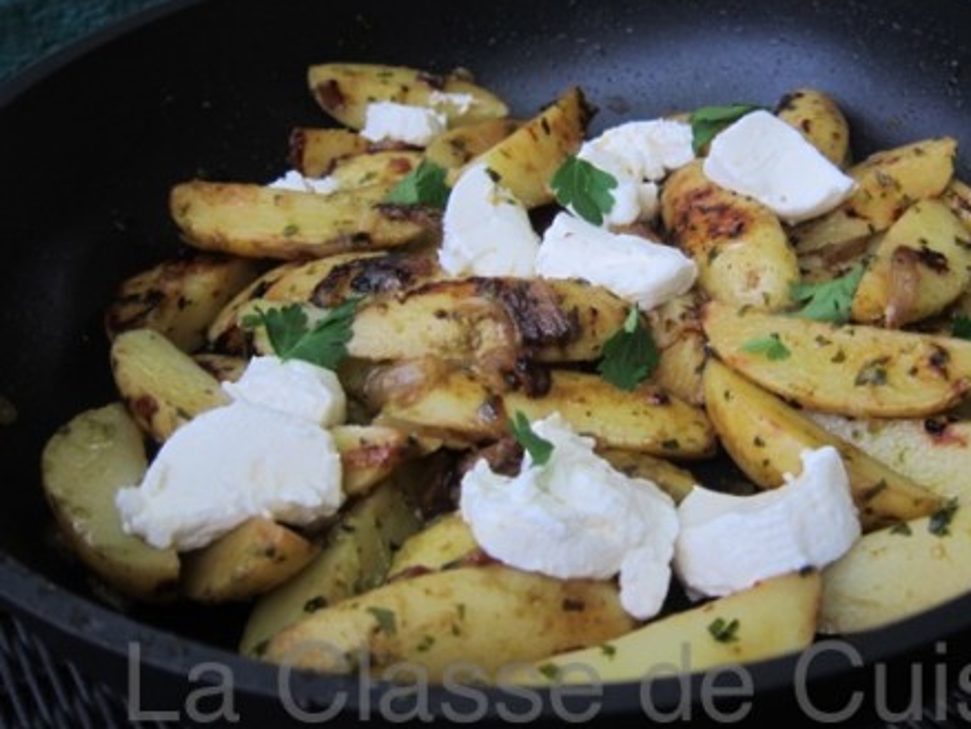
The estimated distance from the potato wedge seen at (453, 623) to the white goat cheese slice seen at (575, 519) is 1.4in.
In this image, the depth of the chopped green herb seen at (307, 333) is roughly 21.0in.
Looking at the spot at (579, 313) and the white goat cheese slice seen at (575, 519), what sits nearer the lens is the white goat cheese slice seen at (575, 519).
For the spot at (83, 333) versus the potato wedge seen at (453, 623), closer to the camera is the potato wedge seen at (453, 623).
